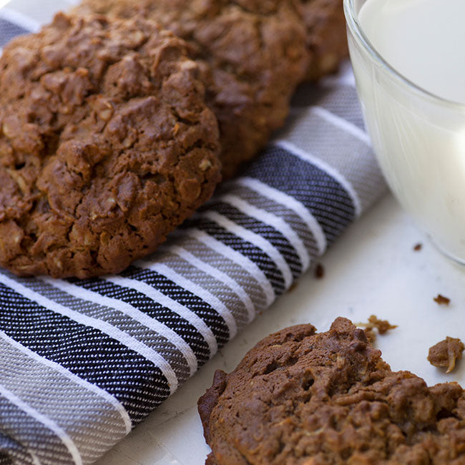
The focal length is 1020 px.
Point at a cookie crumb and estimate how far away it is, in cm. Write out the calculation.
Location: (375, 325)
Endpoints: (357, 325), (396, 325)
Span in the image = 396 - 357 = 39 px
True span: about 1.3 cm
Depth = focal length * true span / span in the image = 1020 * 1.3 / 39 = 34.0 cm
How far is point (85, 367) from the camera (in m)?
0.311
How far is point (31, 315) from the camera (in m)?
0.328
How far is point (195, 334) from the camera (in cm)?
32.2
